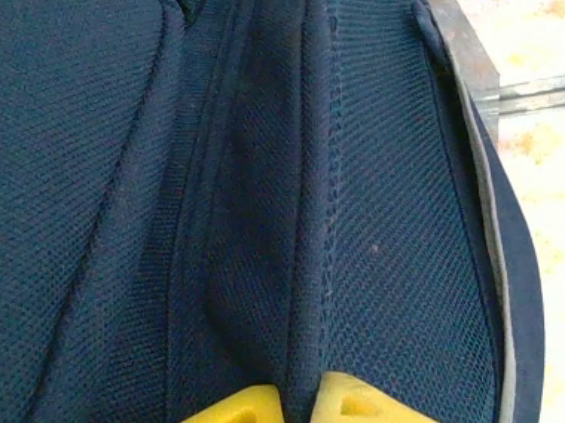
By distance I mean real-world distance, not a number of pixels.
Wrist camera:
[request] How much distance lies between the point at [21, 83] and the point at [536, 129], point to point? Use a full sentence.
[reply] The distance of the point at [21, 83] from the point at [536, 129] is about 71.4 cm.
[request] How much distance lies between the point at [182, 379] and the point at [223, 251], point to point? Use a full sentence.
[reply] The distance of the point at [182, 379] from the point at [223, 251] is about 2.6 cm.
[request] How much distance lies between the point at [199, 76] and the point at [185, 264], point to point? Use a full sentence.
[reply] The distance of the point at [199, 76] from the point at [185, 264] is about 4.5 cm.
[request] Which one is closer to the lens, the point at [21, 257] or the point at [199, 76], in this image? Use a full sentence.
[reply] Of the point at [21, 257] and the point at [199, 76], the one in front from the camera's view is the point at [21, 257].
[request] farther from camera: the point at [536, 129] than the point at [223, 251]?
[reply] yes
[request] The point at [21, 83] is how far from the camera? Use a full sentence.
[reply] Looking through the camera, the point at [21, 83] is about 10.2 cm away.
